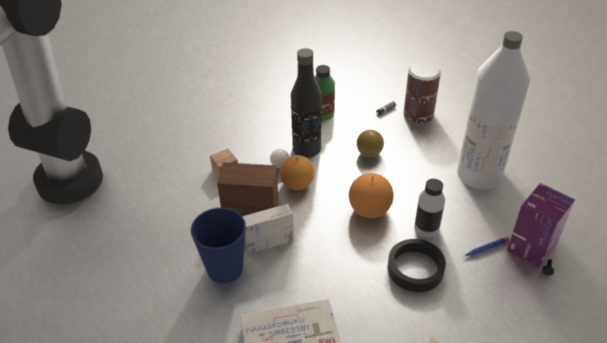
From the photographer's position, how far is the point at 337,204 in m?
1.196

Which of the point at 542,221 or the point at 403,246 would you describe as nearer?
the point at 542,221

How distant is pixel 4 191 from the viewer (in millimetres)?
1235

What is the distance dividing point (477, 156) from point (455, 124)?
0.663 ft

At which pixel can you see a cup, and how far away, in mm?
(220,234), 1080 mm

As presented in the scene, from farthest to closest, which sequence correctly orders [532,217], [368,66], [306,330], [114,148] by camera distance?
[368,66] → [114,148] → [532,217] → [306,330]

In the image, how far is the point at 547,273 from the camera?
1067 millimetres

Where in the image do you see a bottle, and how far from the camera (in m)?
(429, 209), 1.083 m

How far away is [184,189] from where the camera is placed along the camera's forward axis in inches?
48.43

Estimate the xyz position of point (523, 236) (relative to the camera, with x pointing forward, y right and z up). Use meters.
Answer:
(1.064, 0.368, -0.109)

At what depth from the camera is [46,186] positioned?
119.3 centimetres

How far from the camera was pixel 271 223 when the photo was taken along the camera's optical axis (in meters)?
1.080

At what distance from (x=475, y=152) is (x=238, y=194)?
43.9 centimetres

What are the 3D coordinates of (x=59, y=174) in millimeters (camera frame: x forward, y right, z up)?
(1182, -454, -5)

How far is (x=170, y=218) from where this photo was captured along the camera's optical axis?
3.861 feet

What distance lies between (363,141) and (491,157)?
9.66 inches

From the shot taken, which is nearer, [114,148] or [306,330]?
[306,330]

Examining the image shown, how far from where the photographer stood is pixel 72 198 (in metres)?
1.196

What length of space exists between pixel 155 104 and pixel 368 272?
0.646m
